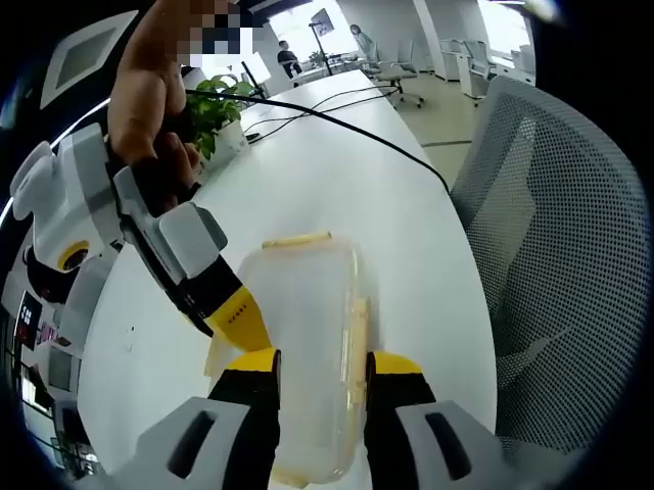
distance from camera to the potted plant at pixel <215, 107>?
Approximately 470 millimeters.
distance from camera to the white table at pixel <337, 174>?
Approximately 344 millimeters.
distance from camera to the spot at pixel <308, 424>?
Approximately 145 millimeters.
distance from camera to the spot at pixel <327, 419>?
Approximately 145 millimeters.
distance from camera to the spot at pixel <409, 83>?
Approximately 3176 millimeters.
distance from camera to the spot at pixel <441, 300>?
Approximately 174 millimeters.
